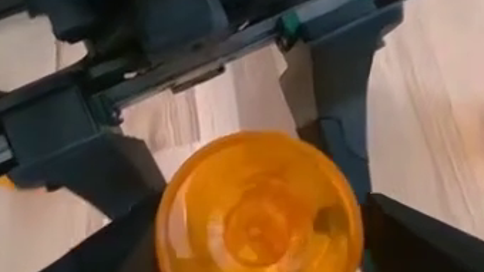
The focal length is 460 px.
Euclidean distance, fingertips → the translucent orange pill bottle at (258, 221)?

0.6 cm

